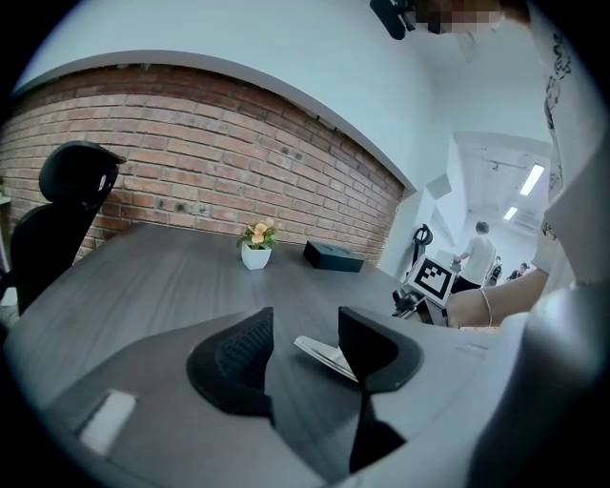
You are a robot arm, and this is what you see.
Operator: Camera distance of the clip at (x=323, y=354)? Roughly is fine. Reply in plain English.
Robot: The estimated depth of the clip at (x=323, y=354) from the camera is 19 centimeters.
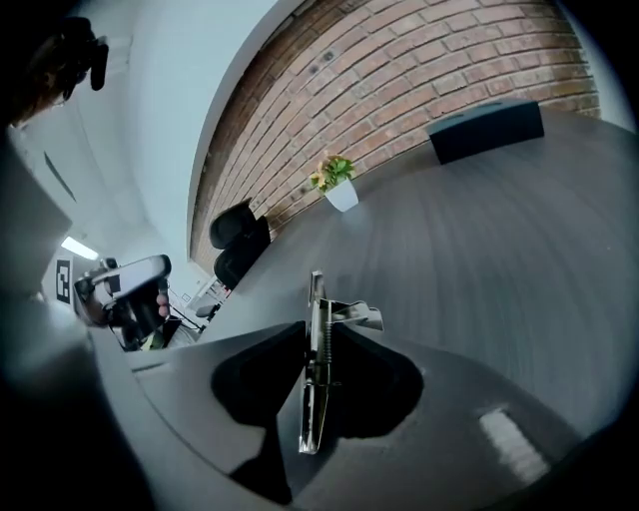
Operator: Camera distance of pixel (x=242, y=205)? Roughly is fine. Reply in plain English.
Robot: The estimated depth of pixel (x=242, y=205) from the camera is 66 centimeters.
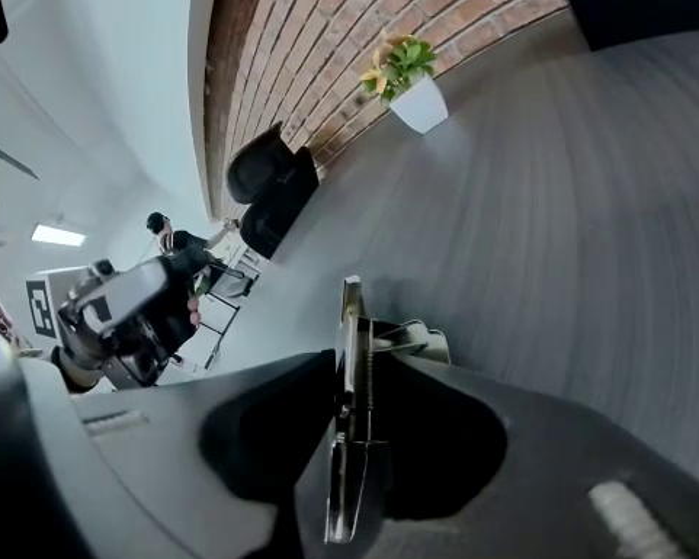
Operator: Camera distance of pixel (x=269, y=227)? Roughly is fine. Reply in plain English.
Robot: The estimated depth of pixel (x=269, y=227) from the camera is 69 centimeters.
